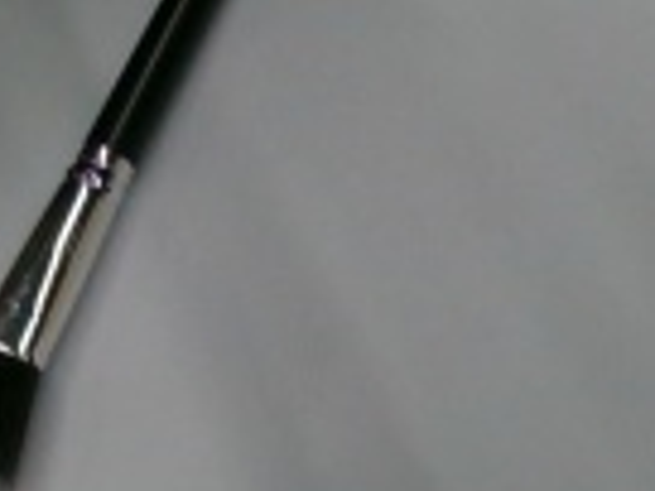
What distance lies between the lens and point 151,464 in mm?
195

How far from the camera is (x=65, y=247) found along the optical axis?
0.207 m

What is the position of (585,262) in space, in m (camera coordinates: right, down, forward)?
(0.049, 0.003, 0.207)

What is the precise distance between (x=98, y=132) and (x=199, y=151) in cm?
2.2

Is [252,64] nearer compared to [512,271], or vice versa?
[512,271]

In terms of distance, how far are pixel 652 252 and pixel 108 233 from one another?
0.355 ft

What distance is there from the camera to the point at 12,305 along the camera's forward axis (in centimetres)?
20.2

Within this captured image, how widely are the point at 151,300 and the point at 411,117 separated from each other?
67mm

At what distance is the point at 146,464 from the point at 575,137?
0.355ft

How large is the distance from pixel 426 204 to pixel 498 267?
19 millimetres

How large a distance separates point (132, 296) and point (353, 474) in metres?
0.057

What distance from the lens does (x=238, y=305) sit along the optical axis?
20.7 centimetres

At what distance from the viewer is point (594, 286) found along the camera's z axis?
0.205 metres

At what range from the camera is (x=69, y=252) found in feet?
0.681

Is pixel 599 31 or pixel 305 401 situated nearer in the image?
pixel 305 401

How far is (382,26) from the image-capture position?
23.4 centimetres

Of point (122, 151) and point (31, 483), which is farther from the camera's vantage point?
point (122, 151)

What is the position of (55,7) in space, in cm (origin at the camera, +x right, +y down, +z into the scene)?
(-6.4, -5.6, 24.2)

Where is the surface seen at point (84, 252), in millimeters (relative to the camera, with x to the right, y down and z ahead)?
(-50, 2, 210)

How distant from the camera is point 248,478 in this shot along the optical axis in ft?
0.631

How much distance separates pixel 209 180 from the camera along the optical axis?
220 millimetres
